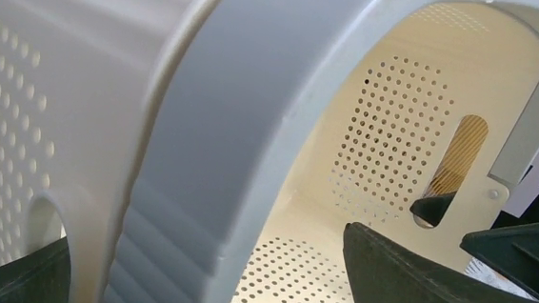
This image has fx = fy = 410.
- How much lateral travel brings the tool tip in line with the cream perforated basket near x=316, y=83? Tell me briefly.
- Best guess: 17 mm to the right.
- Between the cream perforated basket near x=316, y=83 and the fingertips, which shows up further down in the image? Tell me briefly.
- In the image, the fingertips appear further down.
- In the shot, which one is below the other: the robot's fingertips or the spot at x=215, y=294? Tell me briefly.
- The spot at x=215, y=294 appears below the robot's fingertips in the shot.
